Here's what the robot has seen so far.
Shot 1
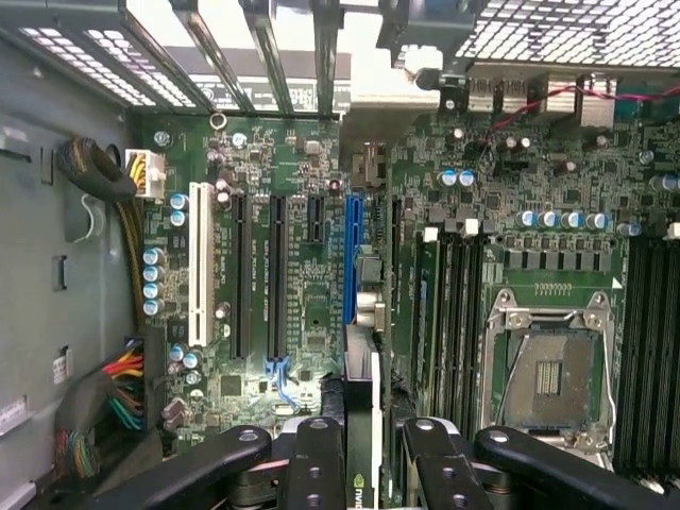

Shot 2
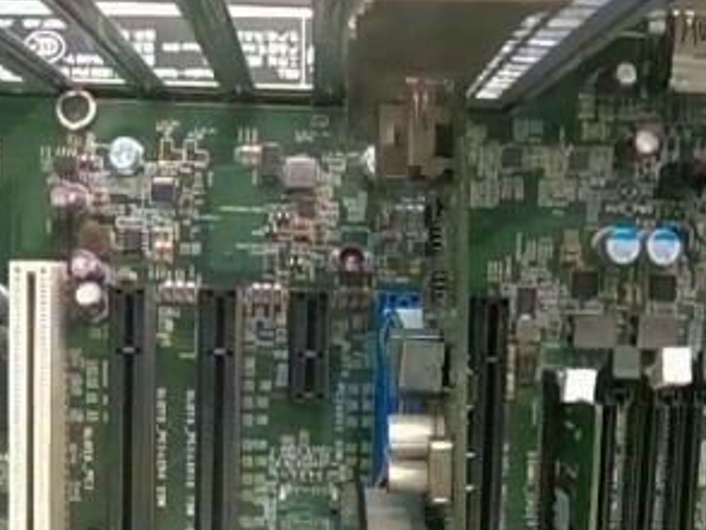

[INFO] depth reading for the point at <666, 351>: 206 mm
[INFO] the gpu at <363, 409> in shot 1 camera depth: 127 mm
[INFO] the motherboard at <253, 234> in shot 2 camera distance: 221 mm
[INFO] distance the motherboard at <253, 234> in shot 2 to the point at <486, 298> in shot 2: 56 mm
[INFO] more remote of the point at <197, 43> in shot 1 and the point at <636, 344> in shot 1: the point at <636, 344> in shot 1
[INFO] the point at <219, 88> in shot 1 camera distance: 190 mm
